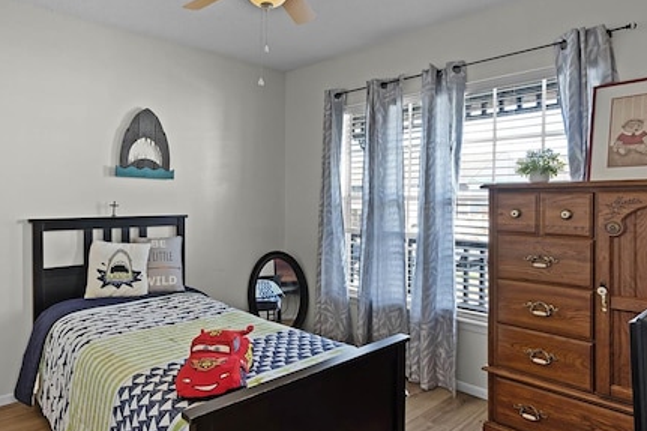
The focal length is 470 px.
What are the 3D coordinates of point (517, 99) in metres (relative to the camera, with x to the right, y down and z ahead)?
(1.25, -0.76, 3.20)

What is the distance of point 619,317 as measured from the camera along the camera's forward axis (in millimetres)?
2278

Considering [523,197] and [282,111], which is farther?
[282,111]

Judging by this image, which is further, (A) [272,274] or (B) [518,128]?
(A) [272,274]

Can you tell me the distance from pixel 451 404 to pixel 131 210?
2.61 m

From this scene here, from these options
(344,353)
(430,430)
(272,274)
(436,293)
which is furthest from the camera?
(272,274)

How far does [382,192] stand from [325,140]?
30.7 inches

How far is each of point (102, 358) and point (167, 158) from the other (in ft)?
6.09

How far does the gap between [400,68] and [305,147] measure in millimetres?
1178

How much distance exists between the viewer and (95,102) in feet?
10.5

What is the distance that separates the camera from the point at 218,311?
3.00 m

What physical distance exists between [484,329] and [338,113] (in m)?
2.06

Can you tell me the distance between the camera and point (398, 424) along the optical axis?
2.30 metres

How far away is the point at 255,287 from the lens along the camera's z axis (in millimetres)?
4342

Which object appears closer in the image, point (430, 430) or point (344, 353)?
point (344, 353)

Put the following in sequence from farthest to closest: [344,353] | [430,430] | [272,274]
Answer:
[272,274], [430,430], [344,353]

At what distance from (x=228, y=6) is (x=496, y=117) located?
1935mm

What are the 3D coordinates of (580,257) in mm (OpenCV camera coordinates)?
(1184, 191, 2357)

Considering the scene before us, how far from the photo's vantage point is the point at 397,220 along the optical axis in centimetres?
373

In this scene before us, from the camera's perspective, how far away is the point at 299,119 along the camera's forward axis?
14.8 feet

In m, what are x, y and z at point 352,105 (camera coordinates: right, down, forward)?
(0.23, -0.95, 4.08)

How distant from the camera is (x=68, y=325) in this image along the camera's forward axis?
263 centimetres

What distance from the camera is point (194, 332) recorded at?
255cm
